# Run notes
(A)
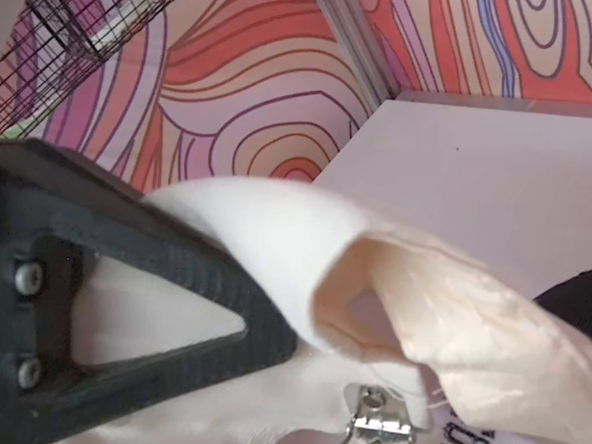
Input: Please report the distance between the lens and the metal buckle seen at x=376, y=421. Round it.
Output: 6 inches.
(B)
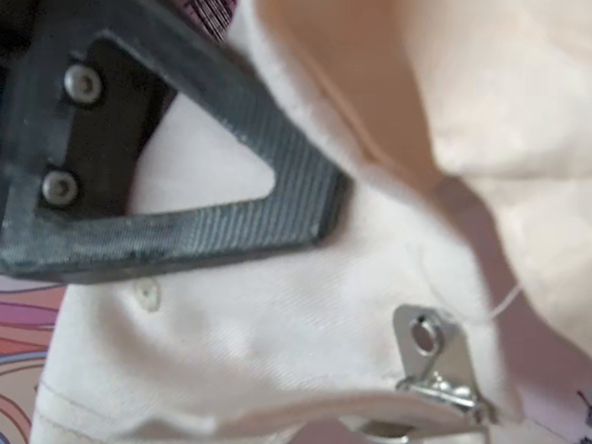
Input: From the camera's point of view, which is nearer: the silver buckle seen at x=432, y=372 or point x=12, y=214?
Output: The silver buckle seen at x=432, y=372.
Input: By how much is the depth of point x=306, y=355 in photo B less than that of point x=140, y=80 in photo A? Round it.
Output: 22 inches.
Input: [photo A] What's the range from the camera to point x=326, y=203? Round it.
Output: 5 inches.
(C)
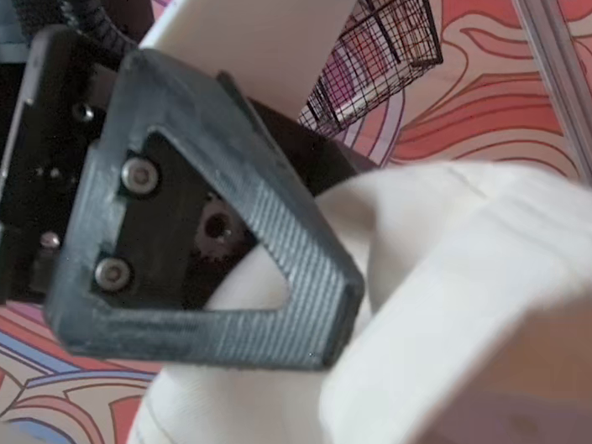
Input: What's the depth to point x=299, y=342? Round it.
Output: 4 inches.
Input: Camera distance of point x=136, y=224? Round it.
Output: 5 inches.
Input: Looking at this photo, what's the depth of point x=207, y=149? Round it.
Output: 5 inches.
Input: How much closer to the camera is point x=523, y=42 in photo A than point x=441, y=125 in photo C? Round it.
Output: 5 inches.
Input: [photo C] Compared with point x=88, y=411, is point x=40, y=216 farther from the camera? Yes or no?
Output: No.
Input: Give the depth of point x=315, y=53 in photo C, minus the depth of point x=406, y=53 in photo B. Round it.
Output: 4 inches.
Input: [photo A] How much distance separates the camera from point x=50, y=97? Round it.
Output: 22 inches.
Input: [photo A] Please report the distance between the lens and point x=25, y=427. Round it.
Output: 5 inches.
